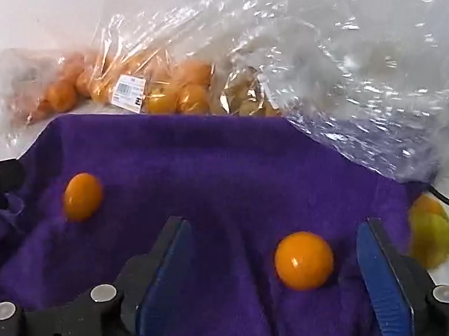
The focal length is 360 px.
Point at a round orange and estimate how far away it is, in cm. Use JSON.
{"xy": [304, 260], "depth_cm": 18.9}
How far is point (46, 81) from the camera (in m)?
0.386
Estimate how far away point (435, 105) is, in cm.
23.8
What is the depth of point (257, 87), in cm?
32.1
